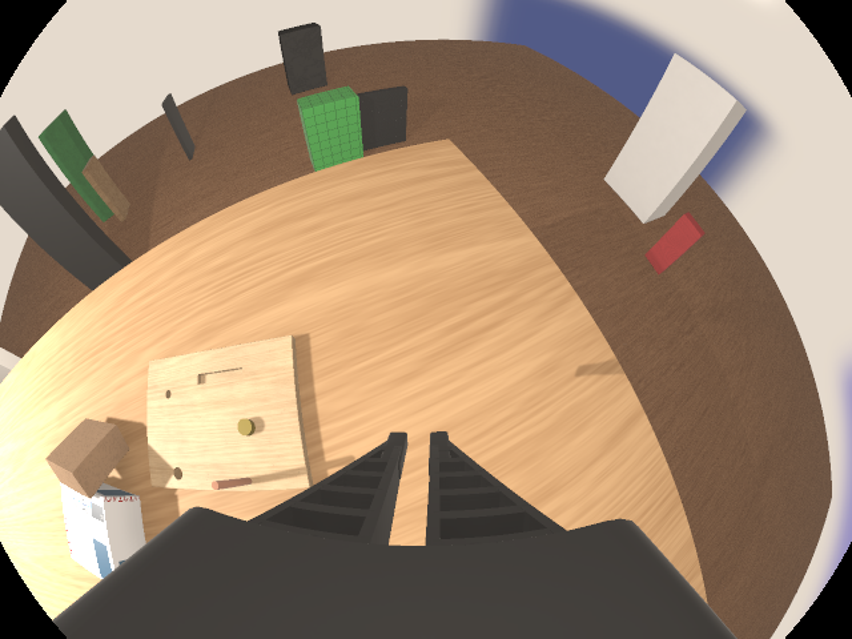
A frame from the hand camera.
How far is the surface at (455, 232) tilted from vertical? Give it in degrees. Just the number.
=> 90
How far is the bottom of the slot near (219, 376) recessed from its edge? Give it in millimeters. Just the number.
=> 5
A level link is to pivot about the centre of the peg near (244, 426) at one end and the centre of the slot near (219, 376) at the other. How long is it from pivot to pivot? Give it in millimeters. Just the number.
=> 59
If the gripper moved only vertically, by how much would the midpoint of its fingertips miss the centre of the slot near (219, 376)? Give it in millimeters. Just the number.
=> 189
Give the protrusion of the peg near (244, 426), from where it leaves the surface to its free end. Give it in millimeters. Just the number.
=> 7
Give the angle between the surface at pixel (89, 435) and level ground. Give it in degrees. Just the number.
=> 47
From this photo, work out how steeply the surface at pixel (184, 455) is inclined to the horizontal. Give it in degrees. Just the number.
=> 0
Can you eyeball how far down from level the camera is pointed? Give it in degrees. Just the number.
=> 66
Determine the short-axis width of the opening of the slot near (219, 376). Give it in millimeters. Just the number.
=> 10
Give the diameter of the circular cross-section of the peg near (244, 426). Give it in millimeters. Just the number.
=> 15
